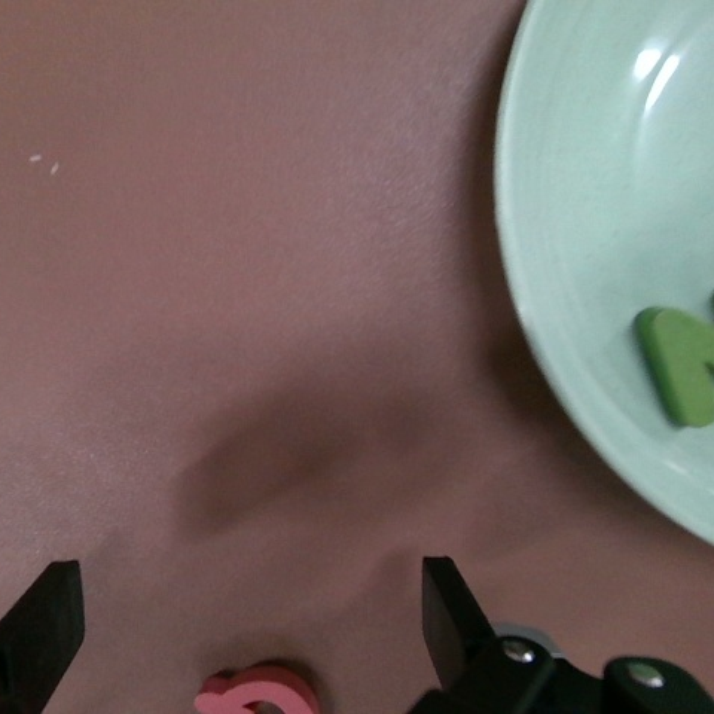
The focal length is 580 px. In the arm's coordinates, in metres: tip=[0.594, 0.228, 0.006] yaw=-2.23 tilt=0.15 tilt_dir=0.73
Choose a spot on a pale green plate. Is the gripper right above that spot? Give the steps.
Pale green plate: pixel (629, 164)
Spot straight below the gripper: (260, 551)
Offset right in the picture ≈ 0.100 m
Offset up in the picture ≈ 0.111 m
Picture right, in the arm's axes = (cos(yaw), sin(yaw)) = (cos(-2.23), sin(-2.23)) = (-0.612, -0.790)
Picture up, in the arm's axes = (-sin(yaw), cos(yaw)) = (0.790, -0.612)
Move = offset right * picture right + offset up * picture up = 0.100 * (-0.612, -0.790) + 0.111 * (0.790, -0.612) = (0.026, -0.147) m
New position = tip + move = (0.594, 0.228) + (0.026, -0.147) = (0.620, 0.081) m
Length of the move = sqrt(0.026^2 + (-0.147)^2) = 0.149 m
Lined up (within 0.02 m)? 0.149 >= 0.02, so no
